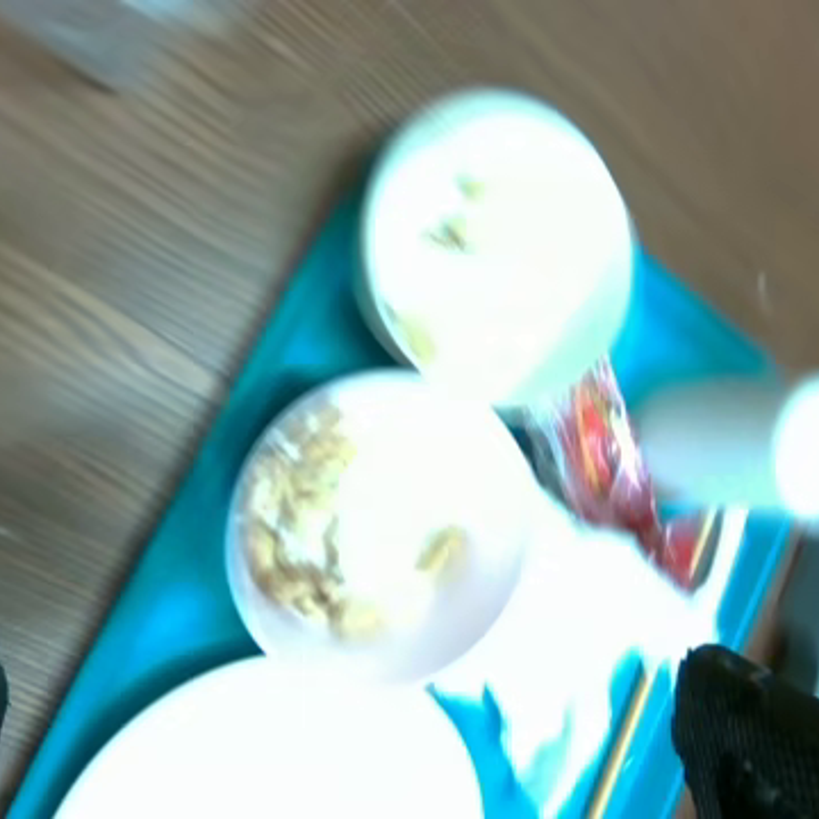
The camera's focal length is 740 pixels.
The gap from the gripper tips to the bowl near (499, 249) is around 0.264 m.
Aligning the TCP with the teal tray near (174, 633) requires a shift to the left.
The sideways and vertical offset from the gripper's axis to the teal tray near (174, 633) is 0.065 m to the left and 0.133 m down.
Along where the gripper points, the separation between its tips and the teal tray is 0.151 m.
